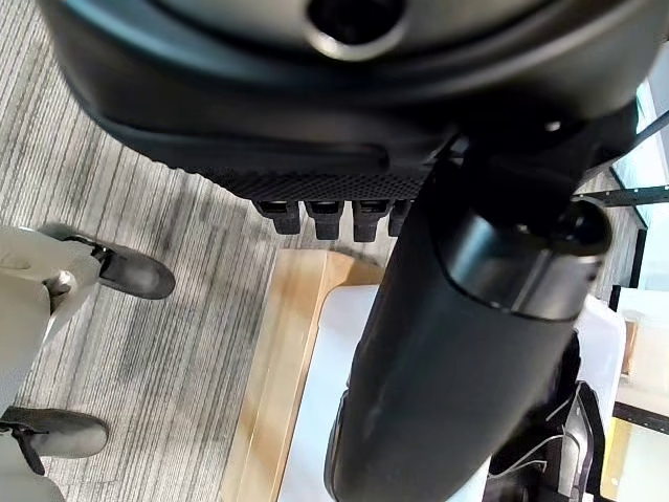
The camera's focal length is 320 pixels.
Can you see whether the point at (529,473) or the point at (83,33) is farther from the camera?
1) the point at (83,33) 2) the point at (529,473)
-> 2)
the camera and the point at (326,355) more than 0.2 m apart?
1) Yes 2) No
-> 1)
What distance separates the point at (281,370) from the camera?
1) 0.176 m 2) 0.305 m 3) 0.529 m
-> 3)
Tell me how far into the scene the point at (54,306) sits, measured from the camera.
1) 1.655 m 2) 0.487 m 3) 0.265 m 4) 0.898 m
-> 3)
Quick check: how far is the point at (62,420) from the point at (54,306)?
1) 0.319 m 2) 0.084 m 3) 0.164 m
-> 1)
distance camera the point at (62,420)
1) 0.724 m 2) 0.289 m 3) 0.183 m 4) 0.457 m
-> 4)
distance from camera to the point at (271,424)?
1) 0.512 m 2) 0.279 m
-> 1)
